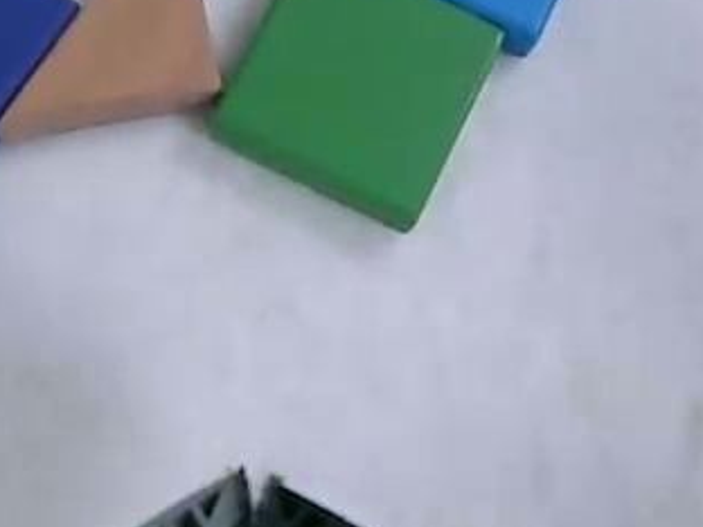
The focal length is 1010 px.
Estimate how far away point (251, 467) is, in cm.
16.1
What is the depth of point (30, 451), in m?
0.159
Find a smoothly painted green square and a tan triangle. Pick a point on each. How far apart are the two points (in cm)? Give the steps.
Smoothly painted green square: pixel (359, 77), depth ≈ 16.6 cm
Tan triangle: pixel (127, 34), depth ≈ 16.5 cm
Offset in the image plane ≈ 3.8 cm
Depth offset = 16.6 − 16.5 = 0.1 cm
Straight-line distance = √(offset in the image plane² + depth offset²) = √(3.8² + 0.1²) = 3.8 cm
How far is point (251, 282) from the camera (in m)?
0.165
